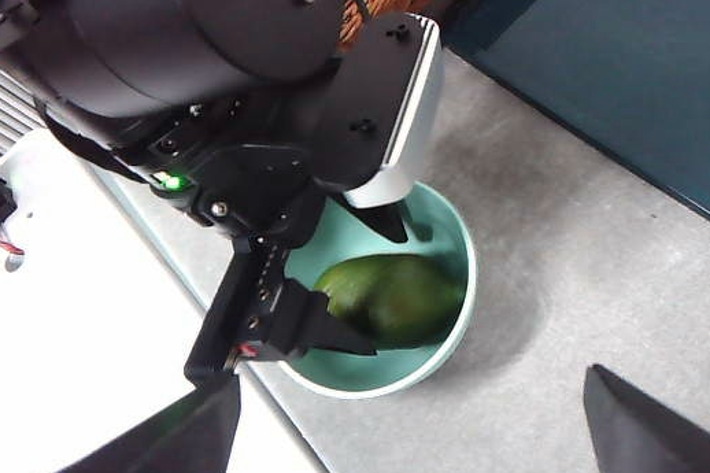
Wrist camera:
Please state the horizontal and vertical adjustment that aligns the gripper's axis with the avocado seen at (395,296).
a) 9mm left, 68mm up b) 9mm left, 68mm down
b)
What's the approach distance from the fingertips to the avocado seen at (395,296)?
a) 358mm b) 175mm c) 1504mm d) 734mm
b)
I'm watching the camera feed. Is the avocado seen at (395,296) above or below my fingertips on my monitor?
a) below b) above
b)
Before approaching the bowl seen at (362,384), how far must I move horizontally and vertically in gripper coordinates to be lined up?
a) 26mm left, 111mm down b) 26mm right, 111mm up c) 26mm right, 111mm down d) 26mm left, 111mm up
a)
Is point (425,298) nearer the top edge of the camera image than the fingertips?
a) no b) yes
b)
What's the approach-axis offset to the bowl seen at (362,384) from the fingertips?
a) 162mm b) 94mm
a)
